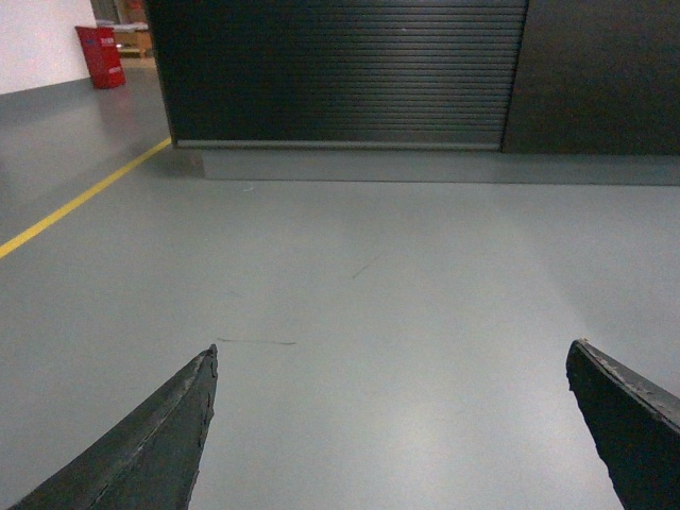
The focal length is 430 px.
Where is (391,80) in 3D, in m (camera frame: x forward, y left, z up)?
(1.592, -0.161, 0.687)

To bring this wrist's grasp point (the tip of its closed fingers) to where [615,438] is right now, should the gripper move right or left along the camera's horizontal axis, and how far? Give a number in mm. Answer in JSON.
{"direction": "right", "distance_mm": 42}

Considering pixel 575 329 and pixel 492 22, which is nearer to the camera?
pixel 575 329

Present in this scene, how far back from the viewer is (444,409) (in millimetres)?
832

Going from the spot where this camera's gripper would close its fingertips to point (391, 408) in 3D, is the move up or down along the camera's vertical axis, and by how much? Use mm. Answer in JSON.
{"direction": "down", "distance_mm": 262}

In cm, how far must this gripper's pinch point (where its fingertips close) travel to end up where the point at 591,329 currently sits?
111.2

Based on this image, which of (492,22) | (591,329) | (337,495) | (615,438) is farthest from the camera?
(492,22)

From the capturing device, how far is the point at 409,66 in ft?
5.135

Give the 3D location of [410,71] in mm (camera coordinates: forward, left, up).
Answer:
(1574, -230, 711)

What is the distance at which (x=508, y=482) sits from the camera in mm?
702

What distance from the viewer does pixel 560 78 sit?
154.8 centimetres

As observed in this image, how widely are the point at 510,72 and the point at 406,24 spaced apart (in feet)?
1.374

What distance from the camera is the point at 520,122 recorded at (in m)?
1.636

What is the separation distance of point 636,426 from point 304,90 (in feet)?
5.625

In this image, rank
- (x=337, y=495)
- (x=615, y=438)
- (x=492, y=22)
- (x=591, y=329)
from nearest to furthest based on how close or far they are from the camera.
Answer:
(x=615, y=438) < (x=337, y=495) < (x=591, y=329) < (x=492, y=22)

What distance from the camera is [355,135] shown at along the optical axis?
1702 mm

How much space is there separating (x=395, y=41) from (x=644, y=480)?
1680 mm

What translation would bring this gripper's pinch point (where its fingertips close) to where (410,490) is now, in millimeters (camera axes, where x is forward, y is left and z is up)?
(592, -92, -348)

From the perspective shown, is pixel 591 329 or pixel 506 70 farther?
pixel 506 70

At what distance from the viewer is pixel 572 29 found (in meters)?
1.469

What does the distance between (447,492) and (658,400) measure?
0.697 meters

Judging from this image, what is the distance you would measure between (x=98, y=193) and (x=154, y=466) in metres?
2.017

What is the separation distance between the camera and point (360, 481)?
705 millimetres

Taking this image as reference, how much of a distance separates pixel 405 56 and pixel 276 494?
1458mm

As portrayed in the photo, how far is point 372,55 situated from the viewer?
1556 mm

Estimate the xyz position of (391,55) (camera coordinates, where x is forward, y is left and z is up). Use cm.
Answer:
(155.2, -15.7, 76.0)
